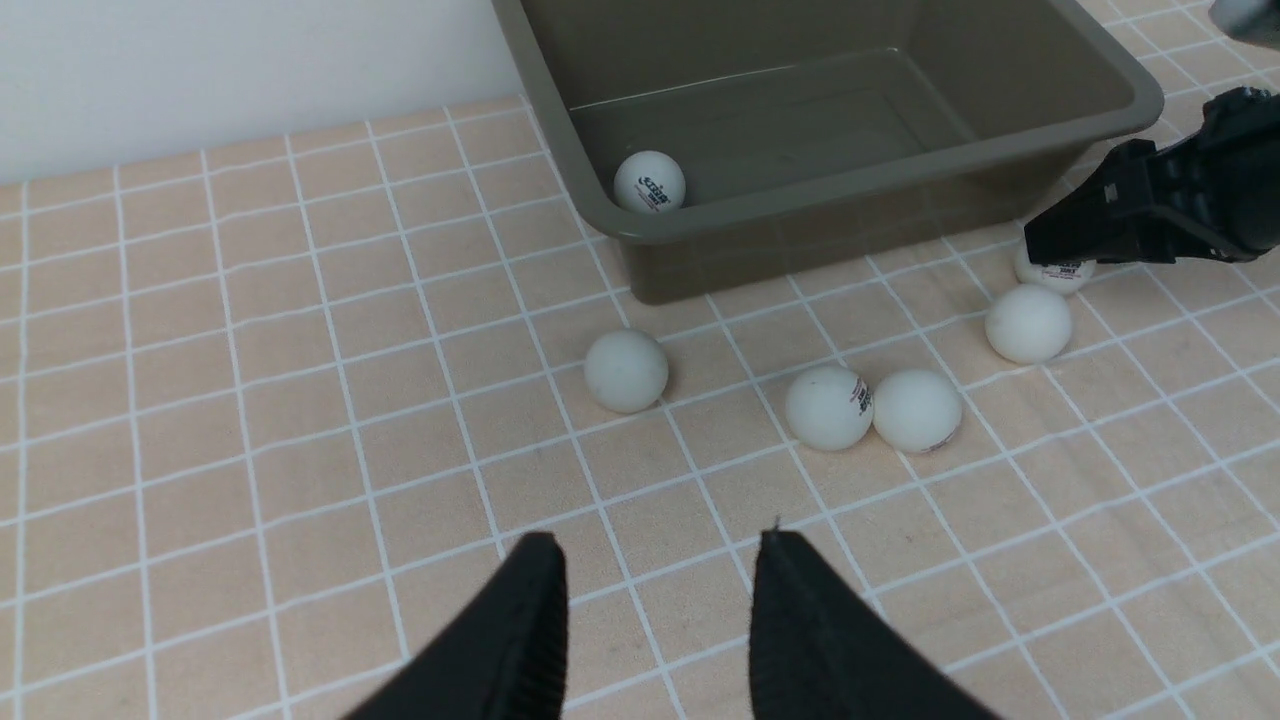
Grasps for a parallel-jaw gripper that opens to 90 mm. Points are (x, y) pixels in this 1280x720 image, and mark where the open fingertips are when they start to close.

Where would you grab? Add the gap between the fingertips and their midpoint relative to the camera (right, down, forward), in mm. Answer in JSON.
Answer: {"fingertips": [[1000, 385], [1077, 330]], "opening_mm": 60, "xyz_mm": [199, -7, 457]}

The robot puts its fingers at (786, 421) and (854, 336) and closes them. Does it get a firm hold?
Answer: No

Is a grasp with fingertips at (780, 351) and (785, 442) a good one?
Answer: No

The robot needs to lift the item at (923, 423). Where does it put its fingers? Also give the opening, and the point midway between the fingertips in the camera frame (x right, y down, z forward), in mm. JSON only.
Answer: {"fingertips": [[870, 374], [885, 480]], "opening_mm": 59, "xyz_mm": [111, 25, 429]}

